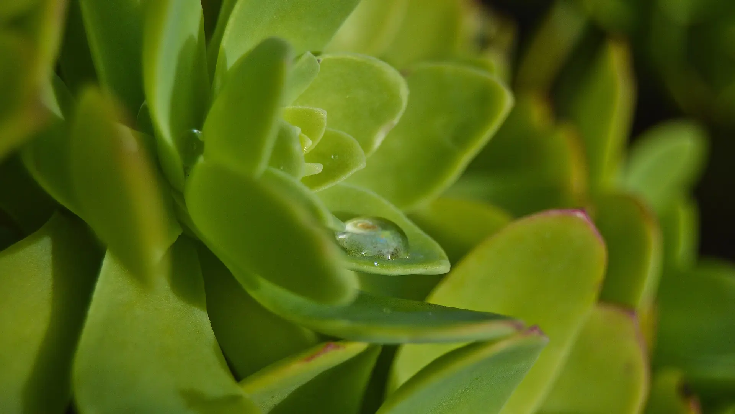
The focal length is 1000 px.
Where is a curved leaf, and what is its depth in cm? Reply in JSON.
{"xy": [267, 234], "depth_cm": 5.9}
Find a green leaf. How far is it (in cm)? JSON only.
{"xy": [379, 317], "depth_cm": 6.1}
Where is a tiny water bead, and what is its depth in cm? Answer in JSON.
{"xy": [373, 239], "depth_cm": 6.8}
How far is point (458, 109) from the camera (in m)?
0.080
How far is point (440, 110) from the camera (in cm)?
8.1
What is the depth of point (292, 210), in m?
0.056
